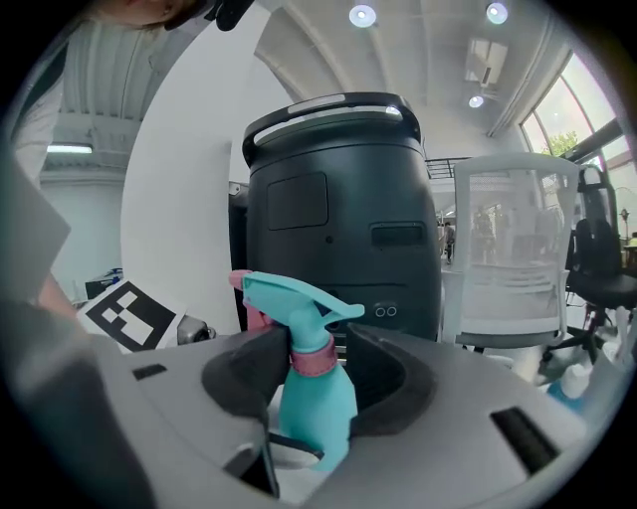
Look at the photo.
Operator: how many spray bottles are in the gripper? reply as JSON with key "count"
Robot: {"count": 1}
Operator: Identify whichever of point (x=384, y=309) and point (x=436, y=165) lies farther from the camera.
Robot: The farther one is point (x=436, y=165).
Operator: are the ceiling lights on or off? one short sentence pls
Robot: The ceiling lights are on.
Operator: Could you figure out which of point (x=374, y=286) and the pink collar near (x=313, y=359) is farther away?
Robot: Point (x=374, y=286), by depth.
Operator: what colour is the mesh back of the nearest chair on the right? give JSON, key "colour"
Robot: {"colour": "white"}
